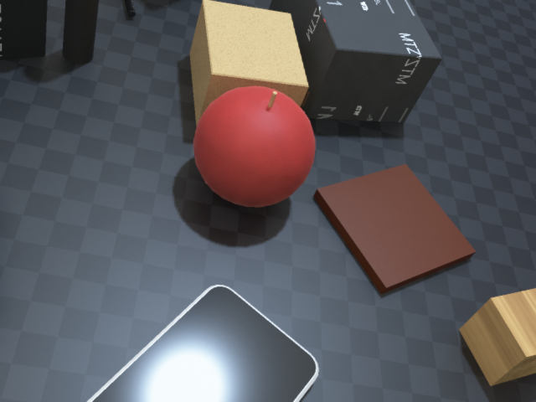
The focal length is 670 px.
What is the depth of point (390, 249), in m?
0.416
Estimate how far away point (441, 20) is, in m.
0.628
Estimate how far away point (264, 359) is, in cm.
34.3
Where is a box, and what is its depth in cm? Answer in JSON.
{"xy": [361, 57], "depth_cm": 44.8}
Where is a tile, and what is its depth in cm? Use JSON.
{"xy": [394, 226], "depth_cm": 43.0}
